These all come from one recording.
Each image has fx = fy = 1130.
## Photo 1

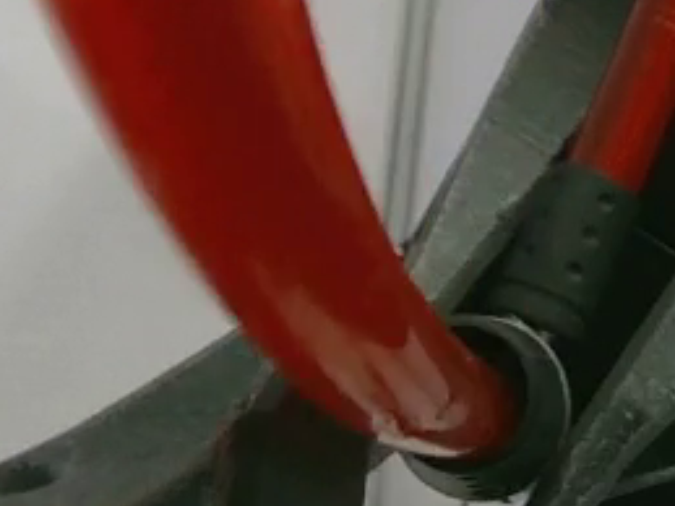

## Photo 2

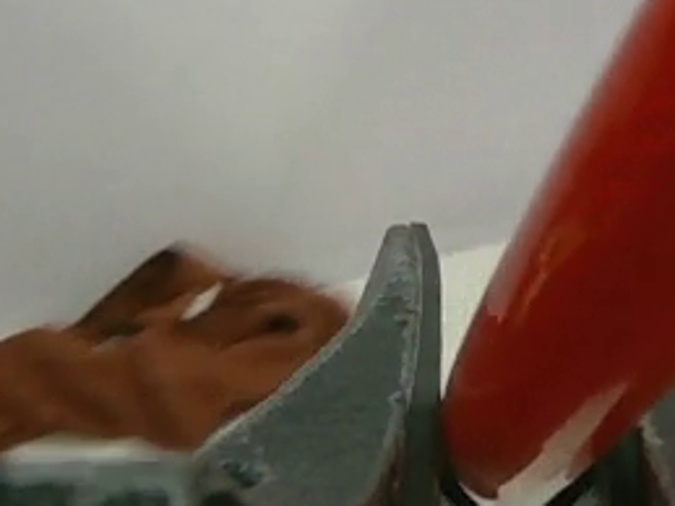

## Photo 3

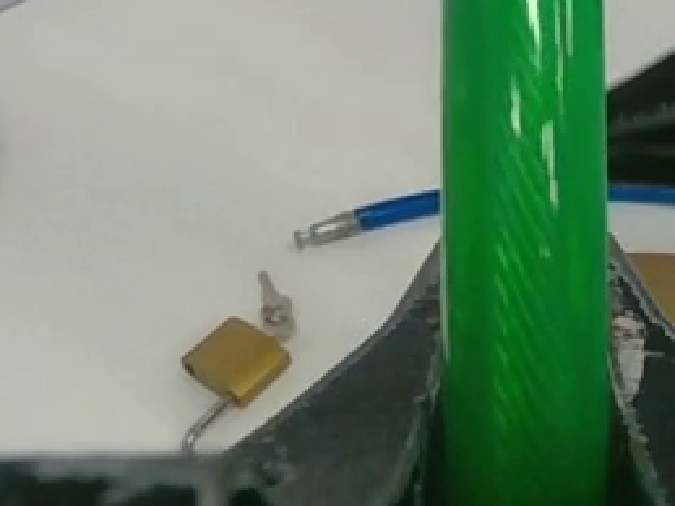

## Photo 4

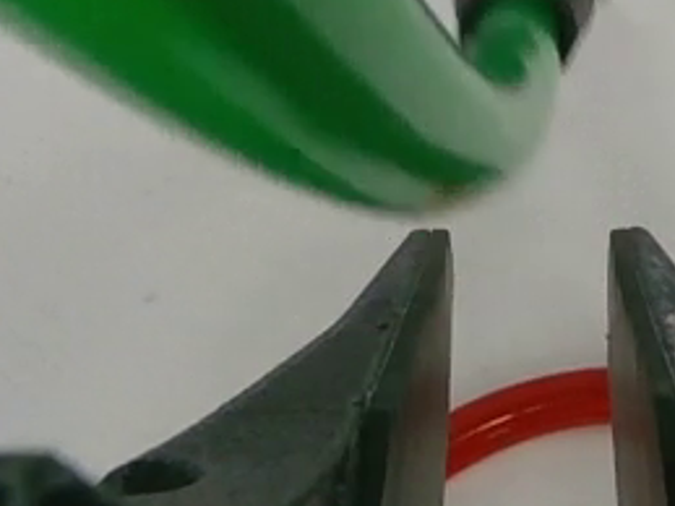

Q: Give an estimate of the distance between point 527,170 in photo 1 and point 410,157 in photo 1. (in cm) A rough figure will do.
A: 99 cm
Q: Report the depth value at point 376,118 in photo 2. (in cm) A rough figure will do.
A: 85 cm
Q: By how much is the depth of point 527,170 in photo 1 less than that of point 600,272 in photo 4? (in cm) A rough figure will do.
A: 8 cm
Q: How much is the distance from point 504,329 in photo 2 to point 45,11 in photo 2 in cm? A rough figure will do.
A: 67 cm
